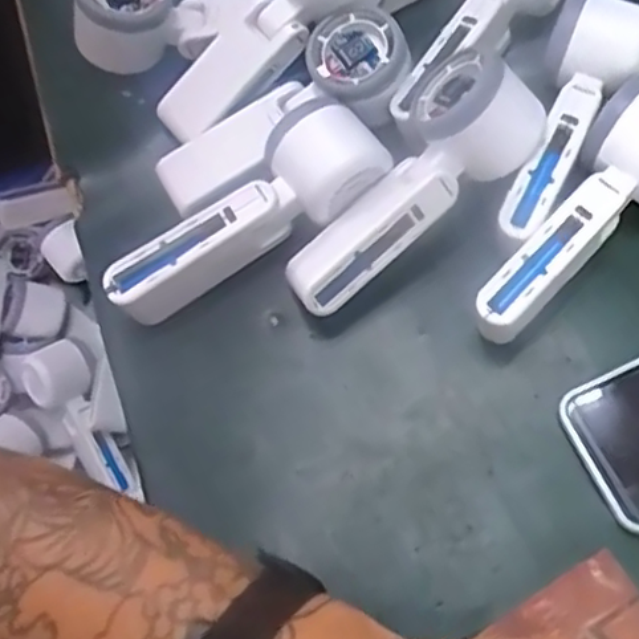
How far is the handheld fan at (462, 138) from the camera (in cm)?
42.0
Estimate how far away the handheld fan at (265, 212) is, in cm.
43.4
